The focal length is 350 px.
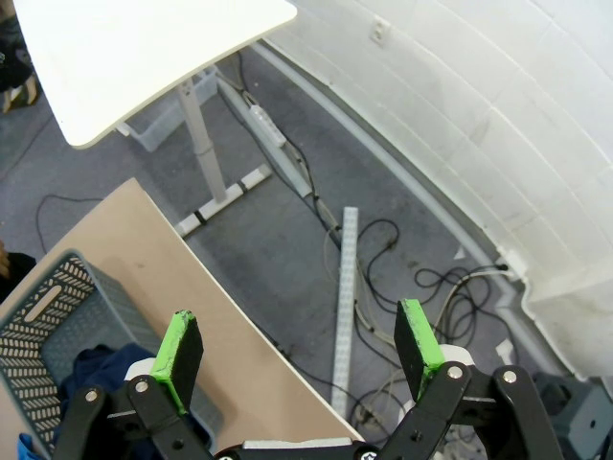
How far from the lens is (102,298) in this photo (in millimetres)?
468

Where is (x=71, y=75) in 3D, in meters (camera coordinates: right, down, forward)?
(-0.547, -0.380, 0.612)

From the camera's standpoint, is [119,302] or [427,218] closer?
[119,302]

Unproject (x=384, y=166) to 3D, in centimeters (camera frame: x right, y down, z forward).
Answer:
(36.6, -34.2, 159.3)

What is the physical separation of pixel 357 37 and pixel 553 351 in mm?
1687

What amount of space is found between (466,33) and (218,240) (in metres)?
1.226

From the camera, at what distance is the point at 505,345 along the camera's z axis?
1.375 metres

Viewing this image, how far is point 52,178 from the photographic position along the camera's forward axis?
1.466m

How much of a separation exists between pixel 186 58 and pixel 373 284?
3.631 feet

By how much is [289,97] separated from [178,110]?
0.566 meters

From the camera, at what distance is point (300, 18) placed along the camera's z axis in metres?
1.400

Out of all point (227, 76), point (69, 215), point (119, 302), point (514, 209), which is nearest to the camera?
point (119, 302)

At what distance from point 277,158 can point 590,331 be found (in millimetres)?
1571

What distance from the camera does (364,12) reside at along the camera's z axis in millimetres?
1112

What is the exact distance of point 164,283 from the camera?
1.604ft

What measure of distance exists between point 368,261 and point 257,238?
479mm

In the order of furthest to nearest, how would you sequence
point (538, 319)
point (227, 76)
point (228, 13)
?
point (227, 76), point (538, 319), point (228, 13)

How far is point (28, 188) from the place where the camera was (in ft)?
4.719

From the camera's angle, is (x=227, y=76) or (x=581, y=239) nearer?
(x=581, y=239)

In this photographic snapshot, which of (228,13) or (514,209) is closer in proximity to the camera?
(228,13)

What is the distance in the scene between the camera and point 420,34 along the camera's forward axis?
100.3 cm

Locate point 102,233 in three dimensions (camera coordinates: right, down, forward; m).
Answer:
(-0.336, -0.009, 0.504)

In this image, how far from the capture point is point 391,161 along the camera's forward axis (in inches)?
62.44
